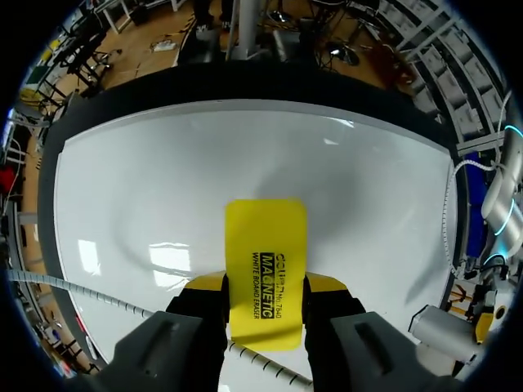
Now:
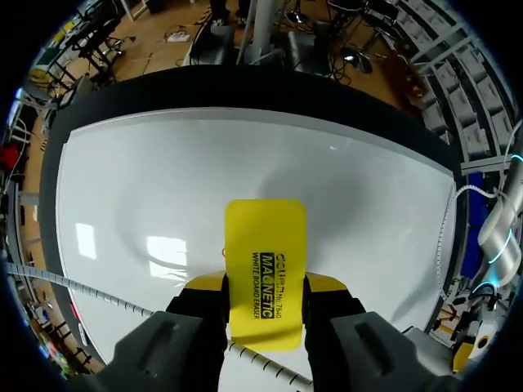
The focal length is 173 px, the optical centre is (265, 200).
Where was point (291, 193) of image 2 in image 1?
[293, 179]
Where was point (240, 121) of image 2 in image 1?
[235, 112]
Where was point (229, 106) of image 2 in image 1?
[222, 99]
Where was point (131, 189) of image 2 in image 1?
[127, 191]
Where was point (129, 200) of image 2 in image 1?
[126, 203]
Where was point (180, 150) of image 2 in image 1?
[175, 146]
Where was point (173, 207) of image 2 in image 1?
[172, 204]
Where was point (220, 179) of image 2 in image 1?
[218, 171]
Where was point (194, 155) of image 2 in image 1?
[190, 149]
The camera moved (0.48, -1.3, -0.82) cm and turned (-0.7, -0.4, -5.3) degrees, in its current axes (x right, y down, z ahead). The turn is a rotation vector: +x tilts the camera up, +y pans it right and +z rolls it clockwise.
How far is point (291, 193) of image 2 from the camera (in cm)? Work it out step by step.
Same point in image 1: (293, 179)
Lens distortion: small
Corrected for the turn = (293, 179) rotated by (0.7, 0.4, 5.3) degrees = (296, 180)
Disparity in y = 180 − 193 = -13 px
Pixels from centre = 180 − 200 = -20 px
Depth = (focal length × move down − pixels from centre × move ahead) ÷ disparity = (173 × (-1.3) − (-20) × (-0.82)) ÷ (-13) = (-224.9 − 16.4) ÷ (-13) = -241.3 ÷ (-13) = 18.6 cm
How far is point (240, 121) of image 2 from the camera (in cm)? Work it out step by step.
Same point in image 1: (235, 112)
Lens distortion: too large to triangulate
Depth by eye ≈ 17.4 cm
